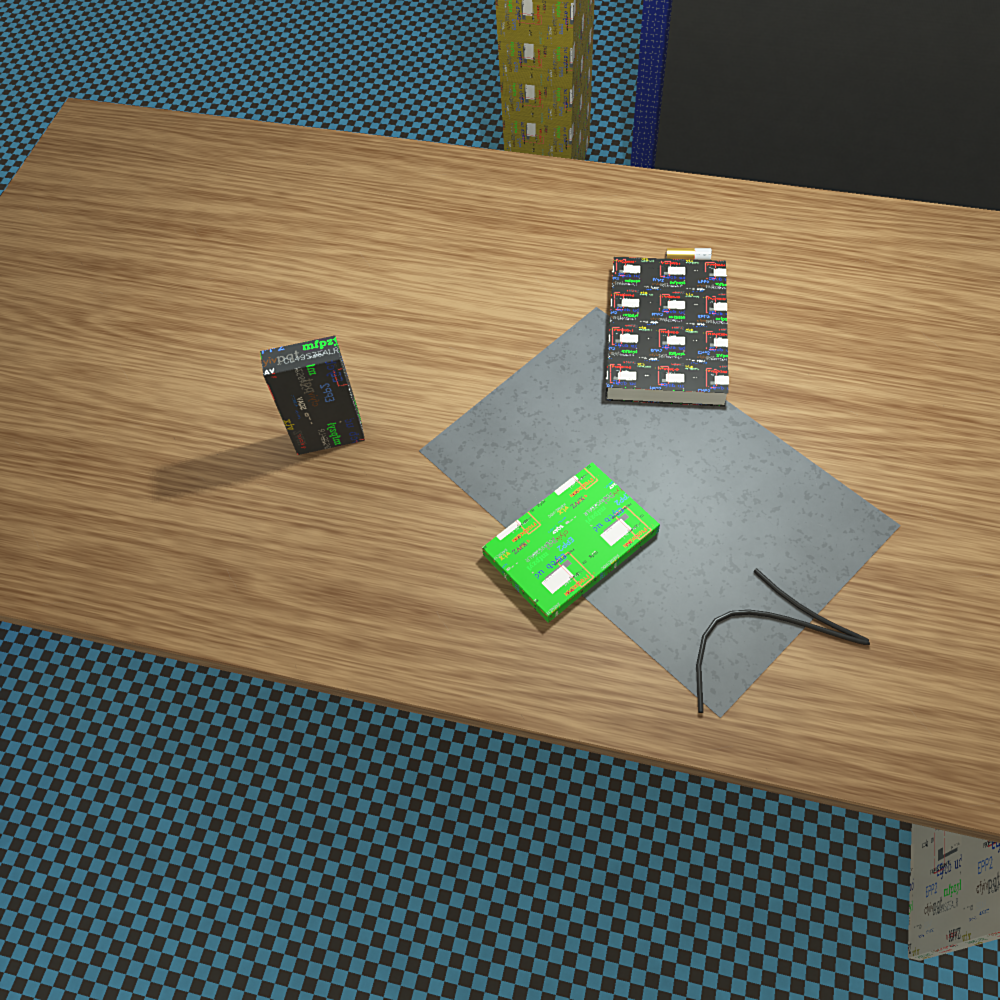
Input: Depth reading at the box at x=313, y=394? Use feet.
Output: Looks like 4.0 ft.
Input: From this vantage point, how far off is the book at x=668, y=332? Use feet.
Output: 4.4 ft or so.
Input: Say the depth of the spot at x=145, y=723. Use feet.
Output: It's roughly 6.6 ft from the lens.
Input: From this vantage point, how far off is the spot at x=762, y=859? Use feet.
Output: Estimated at 6.0 ft.
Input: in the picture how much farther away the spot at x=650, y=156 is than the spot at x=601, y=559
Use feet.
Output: The spot at x=650, y=156 sits 4.4 ft further back.
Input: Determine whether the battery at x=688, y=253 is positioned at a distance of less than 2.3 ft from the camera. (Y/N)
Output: N
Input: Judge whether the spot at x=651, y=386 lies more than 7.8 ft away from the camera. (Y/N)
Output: N
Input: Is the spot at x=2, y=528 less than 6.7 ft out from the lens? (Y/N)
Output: Y
